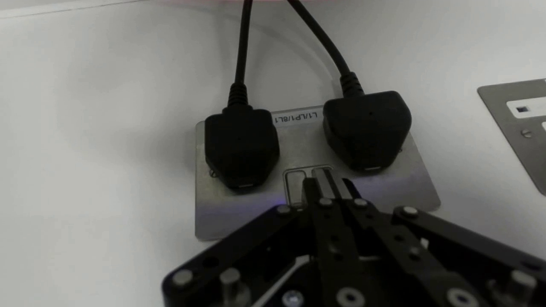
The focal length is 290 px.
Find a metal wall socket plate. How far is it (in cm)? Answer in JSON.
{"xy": [399, 186], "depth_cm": 18.0}
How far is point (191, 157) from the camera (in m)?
0.203
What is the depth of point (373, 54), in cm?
23.7
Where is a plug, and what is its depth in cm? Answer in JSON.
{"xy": [241, 139], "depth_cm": 17.7}
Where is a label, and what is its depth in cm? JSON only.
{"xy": [291, 117], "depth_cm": 21.1}
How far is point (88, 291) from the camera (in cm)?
16.4
